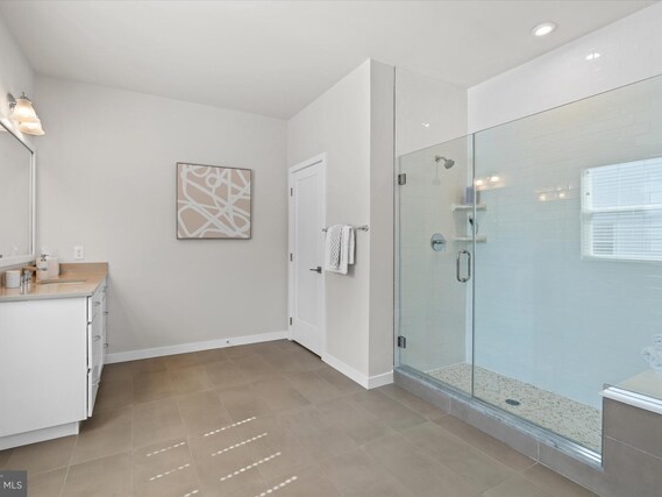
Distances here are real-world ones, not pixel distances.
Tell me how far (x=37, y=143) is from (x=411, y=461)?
3.89 metres

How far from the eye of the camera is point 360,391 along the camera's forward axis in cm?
287

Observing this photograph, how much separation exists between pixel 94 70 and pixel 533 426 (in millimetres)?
4266

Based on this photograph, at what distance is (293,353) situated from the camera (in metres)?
3.78

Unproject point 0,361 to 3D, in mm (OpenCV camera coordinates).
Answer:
(-1900, 649, 1950)

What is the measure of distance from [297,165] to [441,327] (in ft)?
7.62

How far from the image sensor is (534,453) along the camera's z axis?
2.00m

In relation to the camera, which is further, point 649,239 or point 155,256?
point 155,256

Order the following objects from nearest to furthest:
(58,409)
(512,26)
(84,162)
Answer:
1. (58,409)
2. (512,26)
3. (84,162)

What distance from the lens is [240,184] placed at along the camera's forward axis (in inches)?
157

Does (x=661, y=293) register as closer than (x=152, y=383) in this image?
Yes

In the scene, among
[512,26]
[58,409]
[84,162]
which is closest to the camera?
[58,409]

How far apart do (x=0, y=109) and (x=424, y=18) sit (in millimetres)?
2929

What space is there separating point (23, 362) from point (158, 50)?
2381mm

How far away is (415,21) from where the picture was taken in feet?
8.00

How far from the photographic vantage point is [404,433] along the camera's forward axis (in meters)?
2.26

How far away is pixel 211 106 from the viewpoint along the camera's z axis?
3.83m

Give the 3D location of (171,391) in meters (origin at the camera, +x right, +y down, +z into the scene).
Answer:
(-1.29, 1.16, 2.80)

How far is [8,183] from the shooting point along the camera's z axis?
8.12 ft

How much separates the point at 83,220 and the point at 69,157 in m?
0.59

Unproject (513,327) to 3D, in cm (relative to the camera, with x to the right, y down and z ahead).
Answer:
(152, 66, 298)

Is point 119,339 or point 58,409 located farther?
point 119,339

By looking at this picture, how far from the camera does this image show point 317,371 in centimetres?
326
